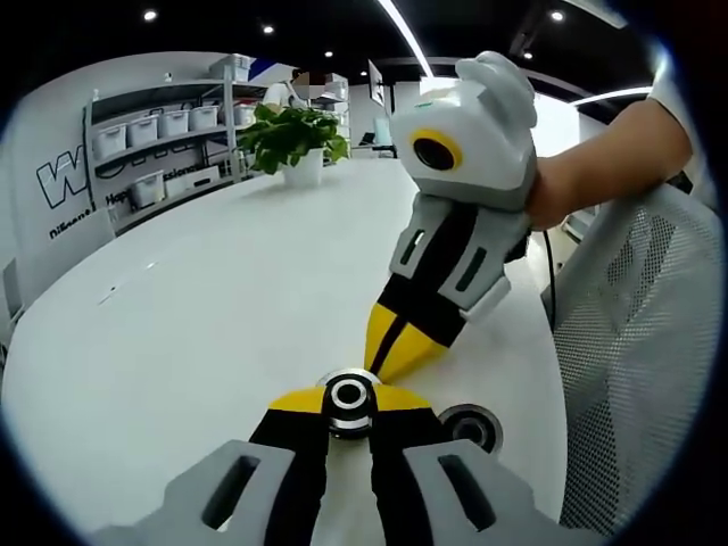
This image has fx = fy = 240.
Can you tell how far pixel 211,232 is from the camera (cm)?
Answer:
42.7 cm from the camera.
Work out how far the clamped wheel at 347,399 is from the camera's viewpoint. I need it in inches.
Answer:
The clamped wheel at 347,399 sits about 4.9 in away.
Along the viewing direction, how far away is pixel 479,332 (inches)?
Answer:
Roughly 7.1 in from the viewpoint.
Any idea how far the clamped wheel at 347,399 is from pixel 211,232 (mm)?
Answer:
Best guess: 457 mm.
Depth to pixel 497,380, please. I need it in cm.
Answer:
It's roughly 13.9 cm from the lens.
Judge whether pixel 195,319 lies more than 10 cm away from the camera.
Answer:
yes
